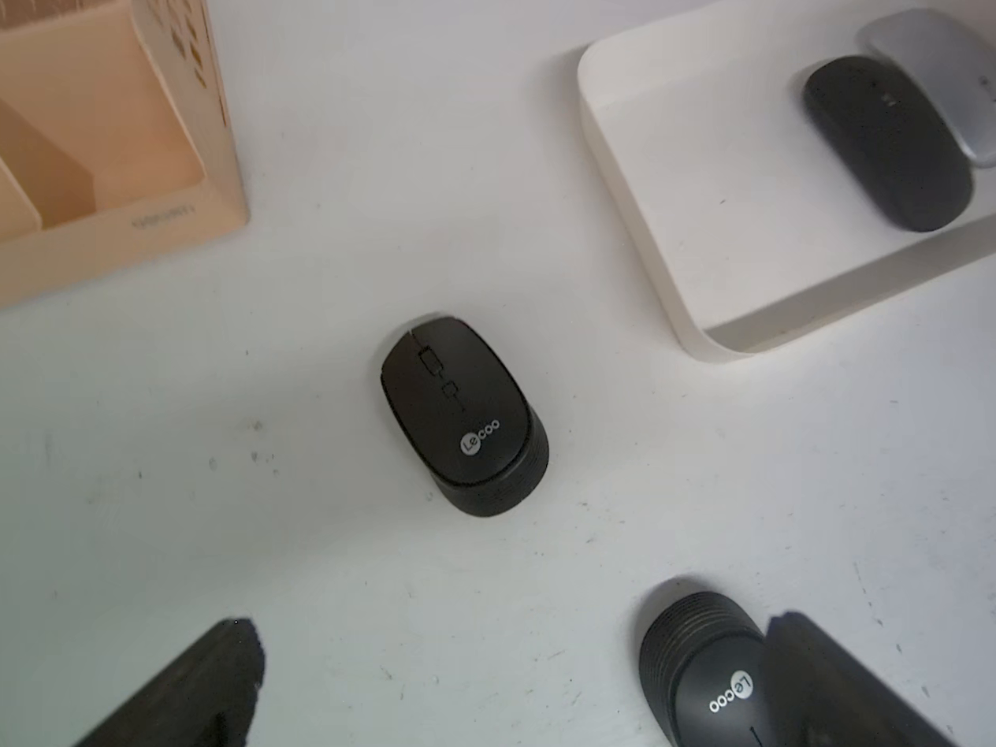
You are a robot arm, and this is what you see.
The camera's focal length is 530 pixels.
In a y-up frame laid over the photo, is the y component of the offset vector from the small black plastic computer mouse at (x=705, y=644) toward the silver mouse at (x=957, y=68) positive or negative?
Answer:
positive
Which border of the image, left or right, is nearer to the small black plastic computer mouse at (x=705, y=644)?
Answer:
right
If a vertical line swept across the image from right to left, which would it hit last: the silver mouse at (x=957, y=68) or the small black plastic computer mouse at (x=705, y=644)?
Answer:
the small black plastic computer mouse
